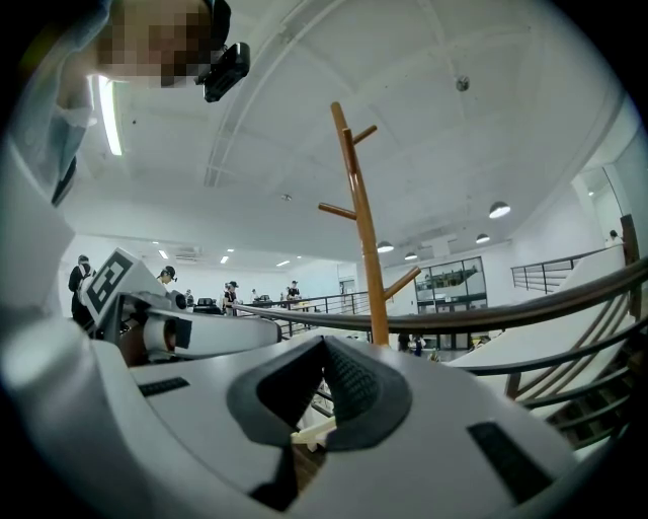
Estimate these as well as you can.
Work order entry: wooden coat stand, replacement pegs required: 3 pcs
Query: Which is nearer in depth, the surface at (362, 279) or the surface at (205, 171)? Tell me briefly.
Result: The surface at (205, 171) is closer.
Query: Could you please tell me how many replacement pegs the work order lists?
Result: The work order lists 3 pcs of replacement pegs.
Query: How far is the surface at (224, 196) from me, looking through this camera? Round it. Tell me briefly.
Result: Roughly 2.8 meters.
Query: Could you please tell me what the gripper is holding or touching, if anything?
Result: The gripper does not appear to be clearly holding anything, though a small pale object is visible near the opening between its dark pads.
Query: How far from the surface at (456, 209) is the rack at (360, 223)? Round it. Tell me briefly.
Result: They're about 5.6 meters apart.
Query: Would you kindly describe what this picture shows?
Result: A wide-angle view from a gripper with dark pads shows a wooden stand with pegs in front of a curved railing, in a bright white indoor space with several people in the background and a person with a blurred face close by at the upper left.
Query: How far does the rack at (360, 223) lie from the point of view of this shot? Round it. Tell me briefly.
Result: I'd estimate 0.3 meters.
